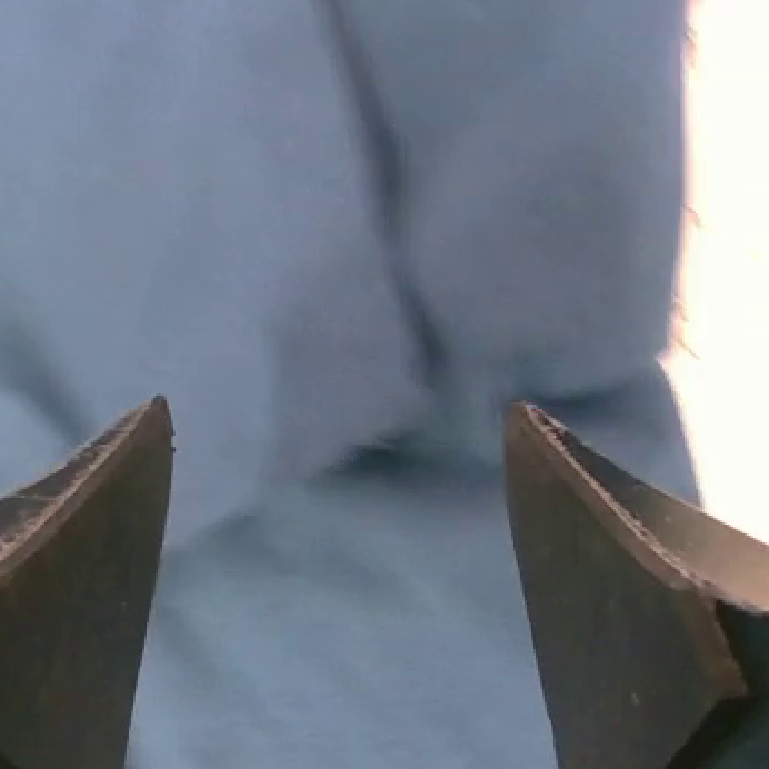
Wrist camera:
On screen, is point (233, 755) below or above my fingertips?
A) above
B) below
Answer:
B
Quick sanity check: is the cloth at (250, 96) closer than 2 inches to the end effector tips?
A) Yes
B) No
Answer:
B
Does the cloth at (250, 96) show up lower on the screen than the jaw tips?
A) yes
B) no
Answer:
B
